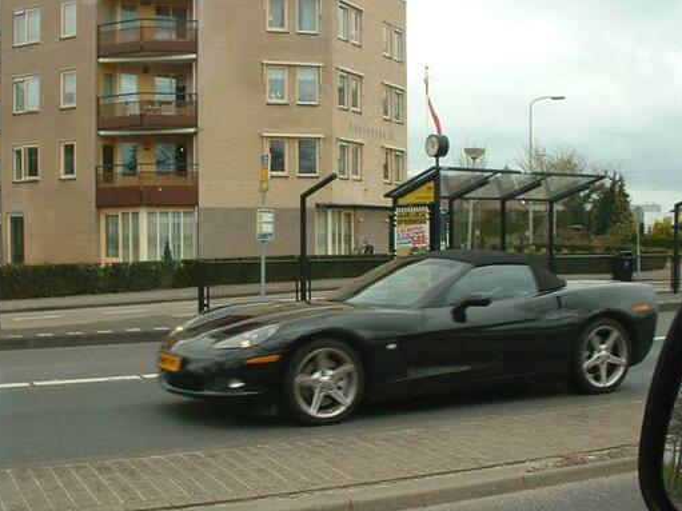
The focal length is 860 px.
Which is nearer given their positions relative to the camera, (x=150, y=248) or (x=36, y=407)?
(x=36, y=407)

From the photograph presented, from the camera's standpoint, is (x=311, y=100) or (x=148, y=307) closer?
(x=148, y=307)

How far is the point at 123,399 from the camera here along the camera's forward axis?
27.2 ft

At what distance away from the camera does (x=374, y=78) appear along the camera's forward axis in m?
43.7

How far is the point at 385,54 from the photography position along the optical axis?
147 feet

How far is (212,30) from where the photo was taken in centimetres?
3921

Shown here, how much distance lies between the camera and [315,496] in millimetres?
4896

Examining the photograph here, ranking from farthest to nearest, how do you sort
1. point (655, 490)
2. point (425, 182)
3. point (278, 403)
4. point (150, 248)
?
point (150, 248), point (425, 182), point (278, 403), point (655, 490)

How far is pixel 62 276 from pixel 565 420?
22883 millimetres

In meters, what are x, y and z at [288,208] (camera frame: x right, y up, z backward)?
(-2.41, 2.16, -39.62)

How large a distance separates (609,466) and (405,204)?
1012 cm

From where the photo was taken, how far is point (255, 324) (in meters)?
7.02

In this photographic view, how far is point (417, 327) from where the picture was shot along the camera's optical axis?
7359 millimetres

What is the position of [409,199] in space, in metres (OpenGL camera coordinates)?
(1.24, 1.02, -15.74)

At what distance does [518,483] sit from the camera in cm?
539

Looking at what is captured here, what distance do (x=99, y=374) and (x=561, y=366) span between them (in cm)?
528

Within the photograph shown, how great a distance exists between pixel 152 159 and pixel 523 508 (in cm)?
3723

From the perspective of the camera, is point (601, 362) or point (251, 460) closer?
point (251, 460)

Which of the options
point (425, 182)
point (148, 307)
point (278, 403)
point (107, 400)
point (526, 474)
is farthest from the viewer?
point (148, 307)

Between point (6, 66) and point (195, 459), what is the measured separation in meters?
41.1

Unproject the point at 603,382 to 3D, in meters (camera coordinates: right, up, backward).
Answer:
(2.56, -1.24, -8.47)

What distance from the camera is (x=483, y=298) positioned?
25.7 ft

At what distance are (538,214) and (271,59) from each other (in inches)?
910
